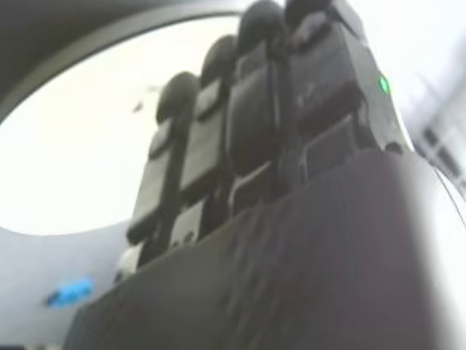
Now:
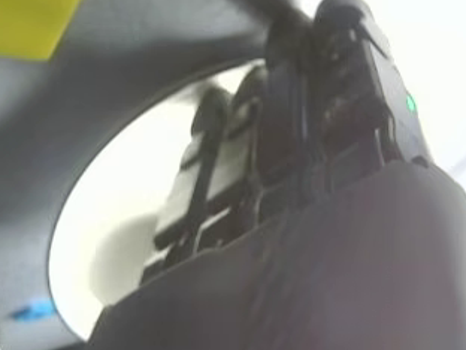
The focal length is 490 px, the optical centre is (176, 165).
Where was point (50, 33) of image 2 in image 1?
out of view
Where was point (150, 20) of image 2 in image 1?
out of view
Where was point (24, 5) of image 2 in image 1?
out of view
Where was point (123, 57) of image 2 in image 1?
out of view
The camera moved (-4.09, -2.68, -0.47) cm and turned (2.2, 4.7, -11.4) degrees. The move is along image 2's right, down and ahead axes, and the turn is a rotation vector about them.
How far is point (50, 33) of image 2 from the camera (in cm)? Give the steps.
Match in image 1: out of view, so can't triangulate
Depth: about 12.7 cm
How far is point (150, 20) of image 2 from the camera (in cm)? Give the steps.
Match in image 1: out of view, so can't triangulate
Depth: about 15.6 cm
